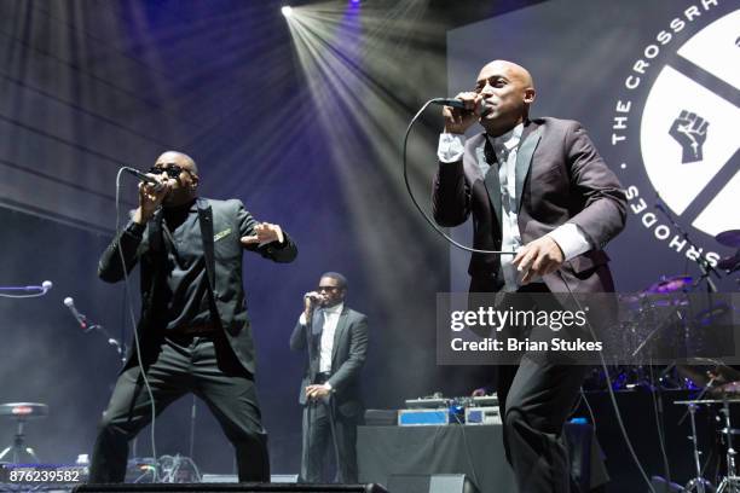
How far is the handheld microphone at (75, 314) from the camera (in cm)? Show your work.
Edge pixels: (65, 297), (86, 328)
True size across the view: about 32.1 cm
Size in pixels = sqrt((86 - 65)^2 + (328 - 297)^2) = 37 px
Focal length: about 780 px
Distance from the camera = focal length * true size / size in pixels = 780 * 32.1 / 37 = 676.7 cm
